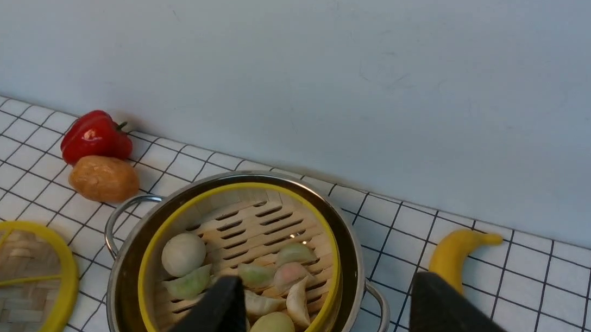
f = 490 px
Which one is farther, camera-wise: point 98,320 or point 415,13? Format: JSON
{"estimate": "point 98,320"}

